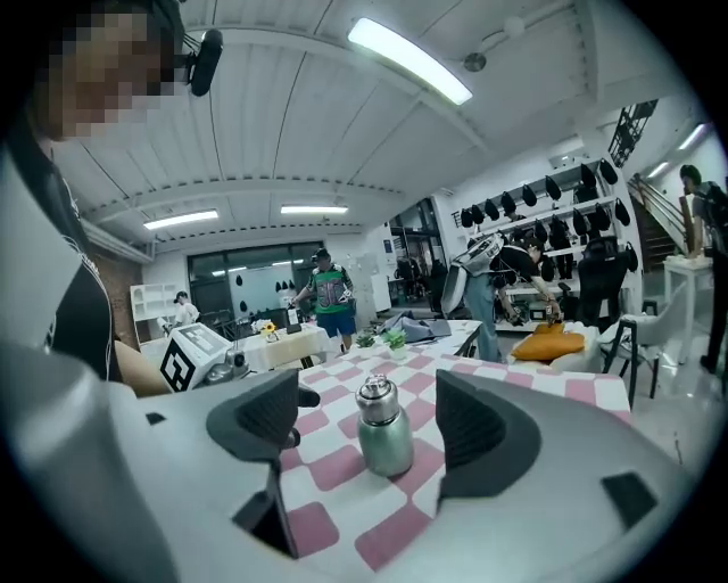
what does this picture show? A wide fisheye view from a gripper facing a small green bottle with a metal top on a pink and white checkered tablecloth, with people working in the room behind.
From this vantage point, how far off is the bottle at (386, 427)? Approx. 17 cm.
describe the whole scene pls It's a large indoor workspace with a white ribbed ceiling, several tables and a few people standing or working around them. In front, the gripper's dark jaws are open on either side of a green metallic-topped bottle on a checkered cloth. Shelves with rows of dark hanging items and a staircase are on the right, and a person with a blurred-out face is close by on the left.
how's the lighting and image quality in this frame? Lit by overhead tube lights with a cool tint, a bit soft, with strong fisheye distortion and dark corners.
